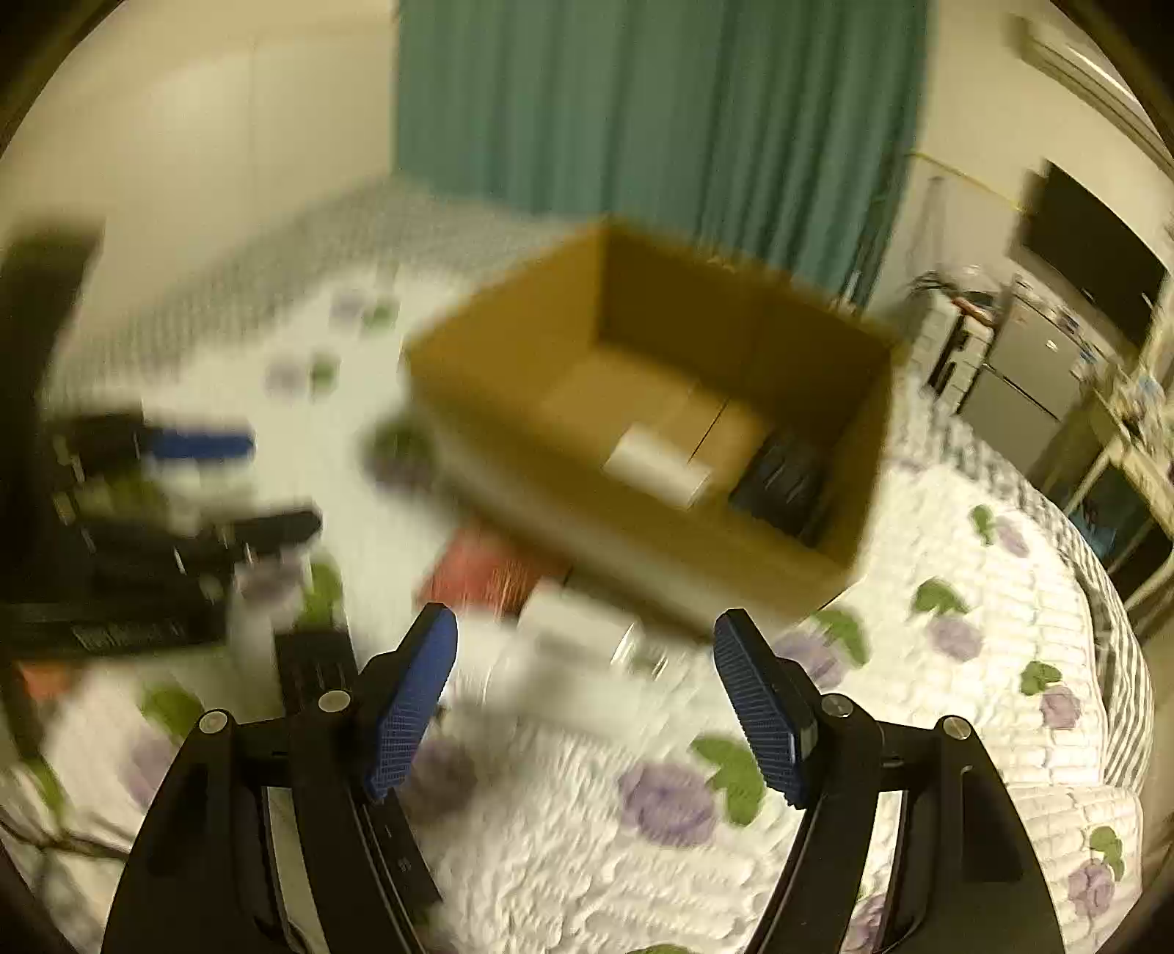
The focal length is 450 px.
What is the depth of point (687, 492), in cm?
22.0
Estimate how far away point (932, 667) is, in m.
0.194
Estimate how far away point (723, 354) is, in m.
0.308
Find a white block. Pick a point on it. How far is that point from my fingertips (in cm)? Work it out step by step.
Where the fingertips would meet: pixel (589, 618), depth ~ 12.9 cm
White block: pixel (656, 463), depth ~ 23.2 cm
Ahead = object depth - fingertip depth = 23.2 - 12.9 = 10.3 cm
Right of the fingertips ~ 3.5 cm
Down from the fingertips ~ -5.2 cm
Distance = sqrt(ahead**2 + right**2 + down**2) = sqrt(10.3**2 + 3.5**2 + (-5.2)**2) = 12.1 cm
